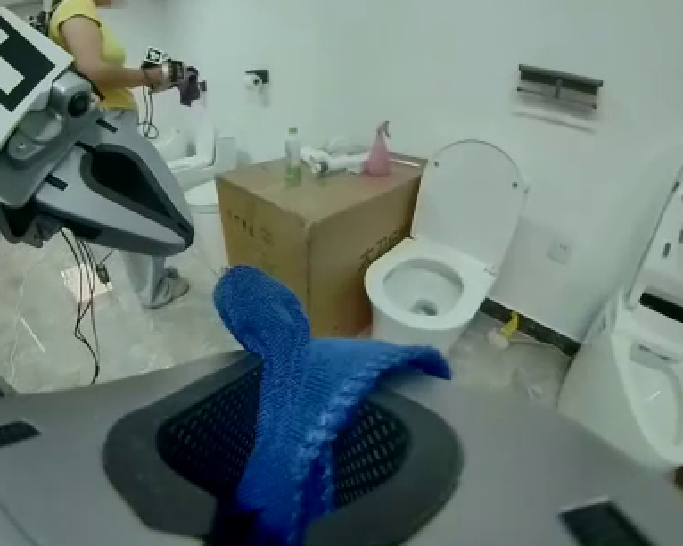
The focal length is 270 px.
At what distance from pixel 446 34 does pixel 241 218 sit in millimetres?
1135

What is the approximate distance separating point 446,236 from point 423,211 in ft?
0.43

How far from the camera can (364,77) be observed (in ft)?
3.83

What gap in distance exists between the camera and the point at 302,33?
1219mm

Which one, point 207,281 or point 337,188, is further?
point 207,281

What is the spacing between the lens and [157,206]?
0.16 metres

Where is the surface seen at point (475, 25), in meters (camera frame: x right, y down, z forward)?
(0.580, -0.925, 0.763)

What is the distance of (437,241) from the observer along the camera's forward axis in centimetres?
105.0

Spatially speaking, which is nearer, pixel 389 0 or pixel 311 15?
pixel 389 0

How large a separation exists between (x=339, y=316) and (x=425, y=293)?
1.216 ft

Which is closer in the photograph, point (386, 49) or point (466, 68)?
point (466, 68)

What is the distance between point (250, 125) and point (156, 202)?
220.5 centimetres

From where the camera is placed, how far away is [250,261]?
97.3 centimetres

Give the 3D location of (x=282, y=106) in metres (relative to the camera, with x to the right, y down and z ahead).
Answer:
(-0.383, -1.151, 1.607)

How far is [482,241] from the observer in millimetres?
928

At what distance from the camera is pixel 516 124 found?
888 mm

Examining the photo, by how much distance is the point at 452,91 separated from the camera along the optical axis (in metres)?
0.97

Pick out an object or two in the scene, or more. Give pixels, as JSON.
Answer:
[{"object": "person", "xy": [93, 33]}]
